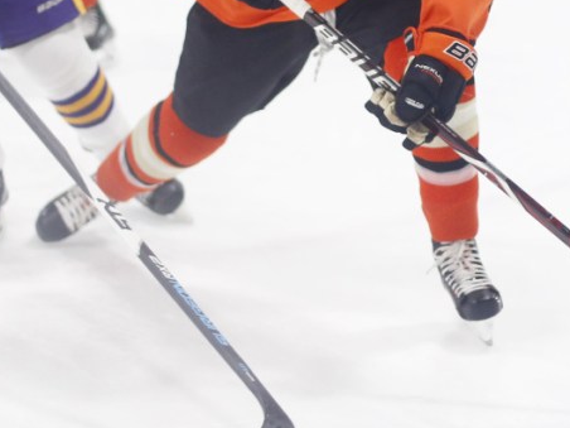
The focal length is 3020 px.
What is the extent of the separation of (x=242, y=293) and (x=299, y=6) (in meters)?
0.93

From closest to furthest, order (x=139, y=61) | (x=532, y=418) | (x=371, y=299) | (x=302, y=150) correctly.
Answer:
(x=532, y=418)
(x=371, y=299)
(x=302, y=150)
(x=139, y=61)

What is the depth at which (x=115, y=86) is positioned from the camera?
8.06 meters

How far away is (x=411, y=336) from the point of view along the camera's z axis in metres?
5.32

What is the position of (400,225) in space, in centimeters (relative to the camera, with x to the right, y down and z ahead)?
(24, 2, 633)

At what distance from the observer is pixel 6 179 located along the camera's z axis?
688 cm

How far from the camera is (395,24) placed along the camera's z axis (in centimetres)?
520

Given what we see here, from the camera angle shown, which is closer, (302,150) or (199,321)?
(199,321)

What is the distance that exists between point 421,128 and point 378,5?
0.55 m

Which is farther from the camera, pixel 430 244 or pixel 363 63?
pixel 430 244

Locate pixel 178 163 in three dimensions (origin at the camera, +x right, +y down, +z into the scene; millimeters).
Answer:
(-198, -94, 5611)

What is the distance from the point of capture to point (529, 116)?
7.55 metres

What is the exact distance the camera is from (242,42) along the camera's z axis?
5304 millimetres

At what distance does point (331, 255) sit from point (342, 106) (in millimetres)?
1794

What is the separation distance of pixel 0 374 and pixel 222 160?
2057 millimetres

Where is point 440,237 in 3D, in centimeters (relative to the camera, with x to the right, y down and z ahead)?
(27, 4, 531)

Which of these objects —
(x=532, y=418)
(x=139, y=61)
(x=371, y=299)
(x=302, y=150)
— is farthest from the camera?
(x=139, y=61)

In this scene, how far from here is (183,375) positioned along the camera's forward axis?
506cm

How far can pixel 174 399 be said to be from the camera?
193 inches

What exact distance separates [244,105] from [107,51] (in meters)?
3.09

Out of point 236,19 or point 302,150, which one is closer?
point 236,19

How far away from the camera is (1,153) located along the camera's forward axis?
20.4 ft

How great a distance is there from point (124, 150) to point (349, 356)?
0.82m
